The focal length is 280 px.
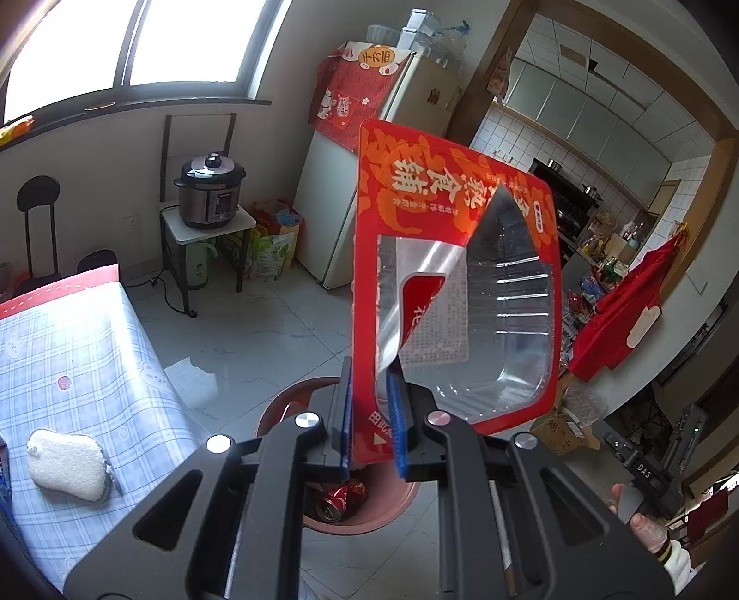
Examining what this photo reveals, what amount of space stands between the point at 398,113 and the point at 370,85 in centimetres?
21.0

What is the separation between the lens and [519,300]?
0.142 meters

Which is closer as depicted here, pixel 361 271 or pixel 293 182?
pixel 361 271

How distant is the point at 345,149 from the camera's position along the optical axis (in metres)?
1.255

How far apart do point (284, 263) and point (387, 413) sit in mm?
1592

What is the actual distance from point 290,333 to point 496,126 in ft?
10.746

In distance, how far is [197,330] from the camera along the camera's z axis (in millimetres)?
1152

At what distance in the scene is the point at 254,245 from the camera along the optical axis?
4.487 ft

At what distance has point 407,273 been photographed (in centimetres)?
11.5

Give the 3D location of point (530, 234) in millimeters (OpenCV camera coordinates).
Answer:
(88, -34, 136)

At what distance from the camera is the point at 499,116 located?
2.690 m

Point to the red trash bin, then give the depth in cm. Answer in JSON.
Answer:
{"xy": [392, 507], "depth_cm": 33.7}

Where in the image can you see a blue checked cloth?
[79, 350]

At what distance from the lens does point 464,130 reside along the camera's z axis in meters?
1.446

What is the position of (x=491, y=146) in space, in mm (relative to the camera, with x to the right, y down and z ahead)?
(1482, -1839, 2904)

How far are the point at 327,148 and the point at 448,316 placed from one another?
144.2 centimetres

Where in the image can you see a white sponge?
(66, 465)

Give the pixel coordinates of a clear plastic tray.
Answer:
[454, 286]

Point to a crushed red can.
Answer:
(339, 500)

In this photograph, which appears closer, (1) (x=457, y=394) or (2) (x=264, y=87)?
(1) (x=457, y=394)

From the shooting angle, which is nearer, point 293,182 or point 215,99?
point 215,99

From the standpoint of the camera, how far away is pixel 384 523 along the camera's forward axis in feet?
0.990
